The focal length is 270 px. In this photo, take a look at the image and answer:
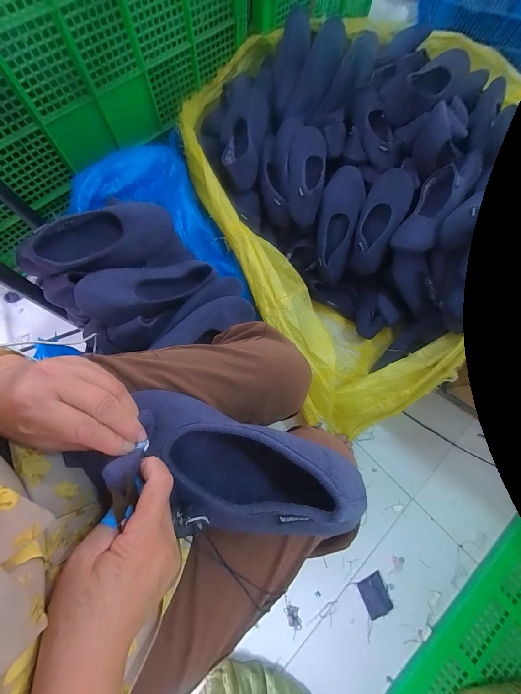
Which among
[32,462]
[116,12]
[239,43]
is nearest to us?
[32,462]

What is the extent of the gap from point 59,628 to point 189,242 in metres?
0.684

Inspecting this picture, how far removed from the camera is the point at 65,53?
571 millimetres

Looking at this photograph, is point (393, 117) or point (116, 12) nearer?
point (116, 12)

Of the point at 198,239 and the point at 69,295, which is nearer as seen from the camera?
the point at 69,295

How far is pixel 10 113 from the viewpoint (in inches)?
22.58

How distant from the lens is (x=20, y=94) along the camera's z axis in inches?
22.16

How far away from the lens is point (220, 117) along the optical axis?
845mm

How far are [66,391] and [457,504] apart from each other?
90.5 cm

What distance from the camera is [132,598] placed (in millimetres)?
180

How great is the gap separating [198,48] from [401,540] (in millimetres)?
1409

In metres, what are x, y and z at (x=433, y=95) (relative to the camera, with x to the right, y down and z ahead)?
(0.422, -0.615, 0.667)

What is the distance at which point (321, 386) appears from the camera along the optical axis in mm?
637

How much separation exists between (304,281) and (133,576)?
720mm

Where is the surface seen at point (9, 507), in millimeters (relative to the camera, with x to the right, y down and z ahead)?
(-140, 89, 152)

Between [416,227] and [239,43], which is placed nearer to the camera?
[416,227]

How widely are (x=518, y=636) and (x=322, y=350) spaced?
78.6cm

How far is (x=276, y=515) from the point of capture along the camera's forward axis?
0.708 feet

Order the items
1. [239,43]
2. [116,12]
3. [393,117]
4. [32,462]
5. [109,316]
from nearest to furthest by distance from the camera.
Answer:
[32,462] < [109,316] < [116,12] < [393,117] < [239,43]

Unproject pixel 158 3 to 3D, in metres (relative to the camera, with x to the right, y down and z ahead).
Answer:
(-0.232, -0.782, 0.621)

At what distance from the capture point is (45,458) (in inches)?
9.20

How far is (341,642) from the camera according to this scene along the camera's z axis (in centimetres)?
62.2

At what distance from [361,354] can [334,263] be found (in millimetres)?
272
